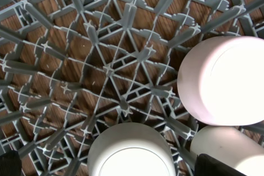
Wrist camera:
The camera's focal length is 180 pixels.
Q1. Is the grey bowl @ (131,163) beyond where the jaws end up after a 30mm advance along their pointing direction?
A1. yes

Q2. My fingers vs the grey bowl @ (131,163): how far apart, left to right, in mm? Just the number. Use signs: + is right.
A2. 26

